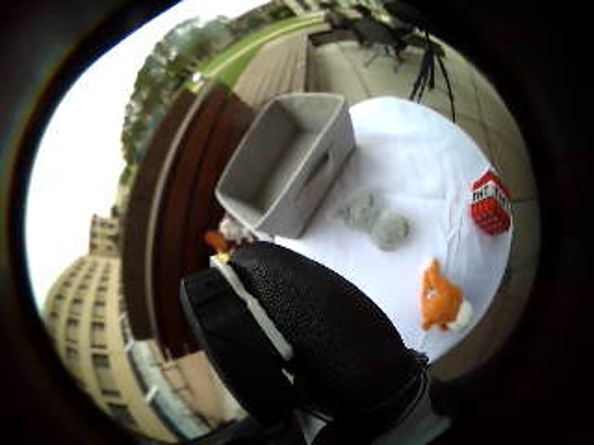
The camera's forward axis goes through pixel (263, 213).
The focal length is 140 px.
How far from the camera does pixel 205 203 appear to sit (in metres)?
0.973

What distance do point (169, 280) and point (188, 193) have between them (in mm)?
600

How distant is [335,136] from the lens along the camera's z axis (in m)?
0.253

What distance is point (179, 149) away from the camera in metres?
0.831

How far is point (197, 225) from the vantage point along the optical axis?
93.7cm

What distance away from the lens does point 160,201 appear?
0.772 metres

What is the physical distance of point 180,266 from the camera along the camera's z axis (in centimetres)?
84.5

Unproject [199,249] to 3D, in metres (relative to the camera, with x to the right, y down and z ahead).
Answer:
(-0.451, 0.256, 0.941)

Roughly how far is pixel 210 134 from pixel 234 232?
30.89 inches

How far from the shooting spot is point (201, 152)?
37.03 inches

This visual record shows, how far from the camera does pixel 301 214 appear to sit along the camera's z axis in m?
0.312

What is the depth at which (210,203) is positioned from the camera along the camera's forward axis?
3.290 ft

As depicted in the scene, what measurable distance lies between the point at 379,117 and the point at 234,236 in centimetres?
80.8

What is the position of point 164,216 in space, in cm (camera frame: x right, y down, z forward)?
(-62.2, 1.9, 78.7)

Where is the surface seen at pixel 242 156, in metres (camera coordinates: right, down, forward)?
(-0.063, -0.165, 0.401)
